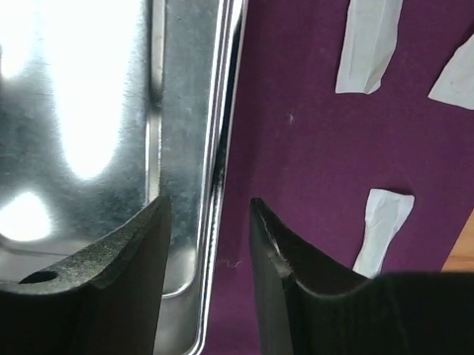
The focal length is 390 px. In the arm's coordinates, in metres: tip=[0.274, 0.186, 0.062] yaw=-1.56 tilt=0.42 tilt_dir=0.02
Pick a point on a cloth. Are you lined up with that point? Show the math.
Cloth: pixel (311, 147)
Spot straight below the gripper: (212, 166)
Error right in the image ≈ 0.048 m
Error up in the image ≈ 0.006 m
Image right, in the arm's axes = (cos(yaw), sin(yaw)) = (cos(-1.56), sin(-1.56)) = (0.011, -1.000)
Image up, in the arm's axes = (-sin(yaw), cos(yaw)) = (1.000, 0.011)
Move = error right * image right + error up * image up = 0.048 * (0.011, -1.000) + 0.006 * (1.000, 0.011) = (0.007, -0.048) m
Target = tip + move = (0.274, 0.186) + (0.007, -0.048) = (0.281, 0.138) m
Length of the move = sqrt(0.007^2 + (-0.048)^2) = 0.049 m
Lined up (within 0.02 m)? 0.049 >= 0.02, so no
